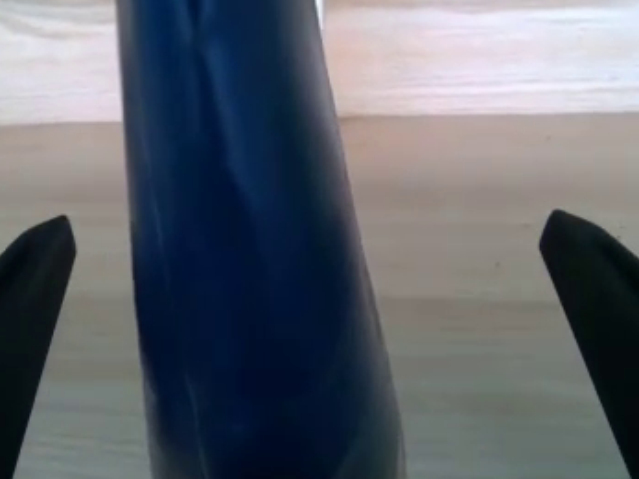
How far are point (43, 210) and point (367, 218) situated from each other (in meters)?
0.20

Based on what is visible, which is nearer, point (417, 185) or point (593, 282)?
point (593, 282)

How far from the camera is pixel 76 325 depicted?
0.888 feet

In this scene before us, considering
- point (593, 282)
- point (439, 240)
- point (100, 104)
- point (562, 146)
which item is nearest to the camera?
point (593, 282)

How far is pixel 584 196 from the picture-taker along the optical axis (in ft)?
1.14

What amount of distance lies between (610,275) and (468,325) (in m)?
0.17

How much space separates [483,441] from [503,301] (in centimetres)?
7.9

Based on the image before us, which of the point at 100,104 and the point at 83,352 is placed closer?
the point at 83,352

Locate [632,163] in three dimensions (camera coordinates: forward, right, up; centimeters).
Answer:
(37.4, 18.2, 4.4)

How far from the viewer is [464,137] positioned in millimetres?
412

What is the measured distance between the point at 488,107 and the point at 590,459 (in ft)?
0.92

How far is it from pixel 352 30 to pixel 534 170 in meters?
0.15

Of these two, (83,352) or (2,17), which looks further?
(2,17)

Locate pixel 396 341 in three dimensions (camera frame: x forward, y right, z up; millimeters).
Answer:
(258, 31, -43)

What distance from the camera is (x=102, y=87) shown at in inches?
18.07

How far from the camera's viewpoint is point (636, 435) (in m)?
0.10

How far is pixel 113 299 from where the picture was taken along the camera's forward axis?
0.29 m

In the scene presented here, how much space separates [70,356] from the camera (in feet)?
0.83

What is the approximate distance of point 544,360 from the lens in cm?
24.8

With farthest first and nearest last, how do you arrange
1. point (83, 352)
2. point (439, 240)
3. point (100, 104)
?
point (100, 104), point (439, 240), point (83, 352)

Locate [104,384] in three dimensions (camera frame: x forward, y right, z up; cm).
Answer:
(23.9, -8.9, -5.9)

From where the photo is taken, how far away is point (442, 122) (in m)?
0.43

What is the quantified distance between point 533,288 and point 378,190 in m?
0.11
